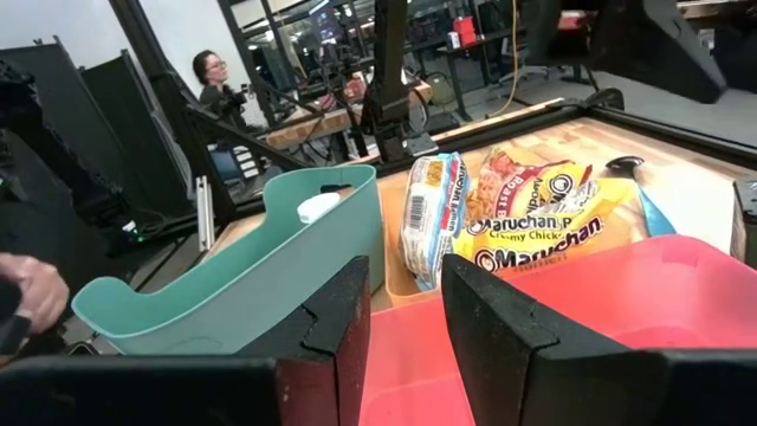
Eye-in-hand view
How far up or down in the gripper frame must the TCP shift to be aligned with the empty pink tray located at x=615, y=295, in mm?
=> Down: 93 mm.
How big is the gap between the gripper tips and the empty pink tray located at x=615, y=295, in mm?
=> 227 mm.
